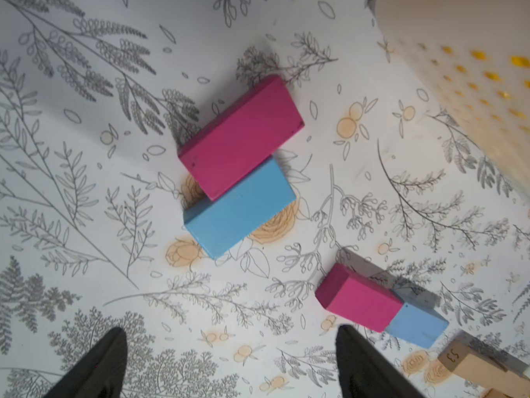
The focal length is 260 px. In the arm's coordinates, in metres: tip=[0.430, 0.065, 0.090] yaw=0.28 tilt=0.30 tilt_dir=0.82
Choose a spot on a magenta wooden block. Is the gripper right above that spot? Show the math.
Magenta wooden block: pixel (261, 120)
Spot straight below the gripper: (202, 254)
Offset right in the picture ~ 0.032 m
Offset up in the picture ~ 0.067 m
Picture right, in the arm's axes = (cos(yaw), sin(yaw)) = (cos(0.28), sin(0.28)) = (0.961, 0.276)
Picture up, in the arm's axes = (-sin(yaw), cos(yaw)) = (-0.276, 0.961)
Move = offset right * picture right + offset up * picture up = 0.032 * (0.961, 0.276) + 0.067 * (-0.276, 0.961) = (0.012, 0.073) m
New position = tip + move = (0.430, 0.065) + (0.012, 0.073) = (0.442, 0.138) m
Length of the move = sqrt(0.012**2 + 0.073**2) = 0.074 m
Lined up (within 0.02 m)? 0.074 >= 0.02, so no
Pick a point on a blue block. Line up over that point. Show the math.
Blue block: pixel (222, 221)
Spot straight below the gripper: (202, 254)
Offset right in the picture ~ 0.011 m
Offset up in the picture ~ 0.018 m
Picture right, in the arm's axes = (cos(yaw), sin(yaw)) = (cos(0.28), sin(0.28)) = (0.961, 0.276)
Picture up, in the arm's axes = (-sin(yaw), cos(yaw)) = (-0.276, 0.961)
Move = offset right * picture right + offset up * picture up = 0.011 * (0.961, 0.276) + 0.018 * (-0.276, 0.961) = (0.006, 0.020) m
New position = tip + move = (0.430, 0.065) + (0.006, 0.020) = (0.436, 0.085) m
Length of the move = sqrt(0.006**2 + 0.020**2) = 0.021 m
Already lined up (within 0.02 m)? 0.021 >= 0.02, so no
